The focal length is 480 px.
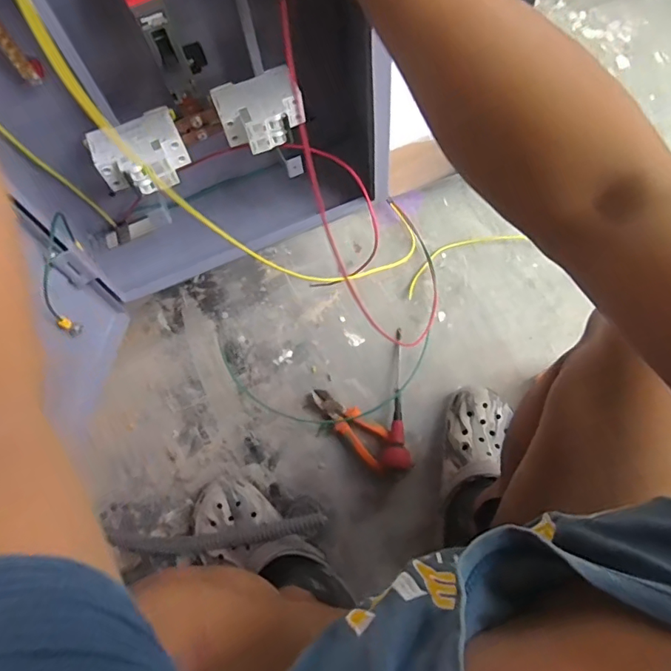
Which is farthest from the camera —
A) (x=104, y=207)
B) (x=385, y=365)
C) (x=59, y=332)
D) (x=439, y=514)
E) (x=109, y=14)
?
(x=385, y=365)

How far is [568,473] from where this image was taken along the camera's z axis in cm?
39.6

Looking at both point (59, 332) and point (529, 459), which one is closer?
point (529, 459)

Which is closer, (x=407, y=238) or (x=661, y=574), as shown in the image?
(x=661, y=574)

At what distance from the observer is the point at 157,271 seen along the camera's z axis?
677 mm

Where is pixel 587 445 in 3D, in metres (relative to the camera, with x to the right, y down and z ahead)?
(0.199, 0.087, 0.380)

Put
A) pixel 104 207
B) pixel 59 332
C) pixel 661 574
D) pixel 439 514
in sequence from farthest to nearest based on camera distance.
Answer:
pixel 439 514
pixel 104 207
pixel 59 332
pixel 661 574

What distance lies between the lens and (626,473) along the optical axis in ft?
1.161

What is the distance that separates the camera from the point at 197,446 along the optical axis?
730mm

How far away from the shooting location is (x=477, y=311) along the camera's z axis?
2.629ft

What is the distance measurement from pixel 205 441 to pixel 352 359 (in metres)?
0.260

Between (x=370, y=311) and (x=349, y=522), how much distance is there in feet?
1.060

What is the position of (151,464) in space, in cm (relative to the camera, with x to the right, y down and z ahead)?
(-27.6, 19.4, 72.2)

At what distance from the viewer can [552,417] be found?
0.417 metres

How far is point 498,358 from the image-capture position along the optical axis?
0.787 m

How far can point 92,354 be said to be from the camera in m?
0.537

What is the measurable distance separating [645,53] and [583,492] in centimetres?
97.2

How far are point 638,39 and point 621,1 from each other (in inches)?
3.77

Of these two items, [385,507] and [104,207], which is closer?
[104,207]

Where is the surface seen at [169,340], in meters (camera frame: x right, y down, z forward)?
(-0.269, 0.008, 0.778)

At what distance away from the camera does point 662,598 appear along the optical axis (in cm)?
17.9

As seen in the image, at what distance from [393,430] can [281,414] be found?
17.2cm

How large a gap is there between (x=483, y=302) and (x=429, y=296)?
9.4 centimetres
